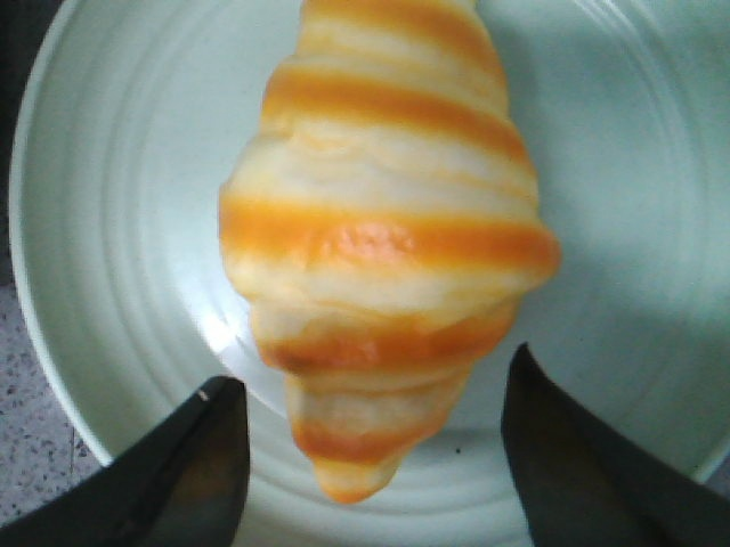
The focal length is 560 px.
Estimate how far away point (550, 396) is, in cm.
9.8
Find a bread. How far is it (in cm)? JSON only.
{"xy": [386, 242], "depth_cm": 11.5}
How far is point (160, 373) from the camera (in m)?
0.159
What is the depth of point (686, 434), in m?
0.144
